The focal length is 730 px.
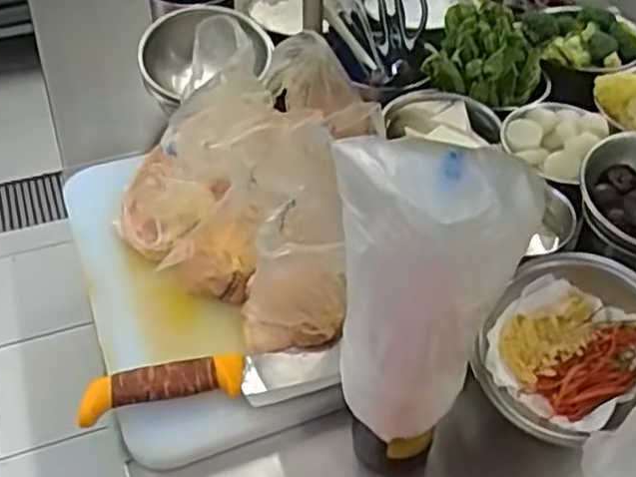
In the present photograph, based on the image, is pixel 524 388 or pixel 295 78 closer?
pixel 524 388

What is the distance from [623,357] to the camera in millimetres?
604

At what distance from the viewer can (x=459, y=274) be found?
1.461 feet

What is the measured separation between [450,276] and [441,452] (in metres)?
0.33

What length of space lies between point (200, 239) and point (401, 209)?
1.117 ft

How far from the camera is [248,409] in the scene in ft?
2.08

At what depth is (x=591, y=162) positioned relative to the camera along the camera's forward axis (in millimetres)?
730

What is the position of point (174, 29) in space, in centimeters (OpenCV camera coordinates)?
(-18.5, -27.0, 94.1)

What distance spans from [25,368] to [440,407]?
5.142 ft

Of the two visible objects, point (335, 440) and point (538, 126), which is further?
point (538, 126)

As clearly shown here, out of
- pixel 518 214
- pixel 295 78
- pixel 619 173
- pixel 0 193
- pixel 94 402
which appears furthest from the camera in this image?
pixel 0 193

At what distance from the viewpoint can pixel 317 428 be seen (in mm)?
665

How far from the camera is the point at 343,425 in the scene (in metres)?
0.67

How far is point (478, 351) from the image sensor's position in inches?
23.42

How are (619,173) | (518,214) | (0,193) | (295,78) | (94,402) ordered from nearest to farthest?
(518,214), (94,402), (619,173), (295,78), (0,193)

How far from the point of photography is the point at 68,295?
191.9 centimetres

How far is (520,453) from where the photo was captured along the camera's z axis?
0.69 metres

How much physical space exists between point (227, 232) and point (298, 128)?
0.14 metres

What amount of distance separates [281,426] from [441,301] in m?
0.26

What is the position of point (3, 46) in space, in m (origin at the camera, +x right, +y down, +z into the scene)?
(-1.076, -0.658, 2.506)

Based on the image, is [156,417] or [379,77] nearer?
[156,417]

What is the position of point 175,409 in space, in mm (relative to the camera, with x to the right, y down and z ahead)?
(-124, 149, 636)

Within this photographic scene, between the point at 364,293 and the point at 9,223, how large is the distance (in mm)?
2213
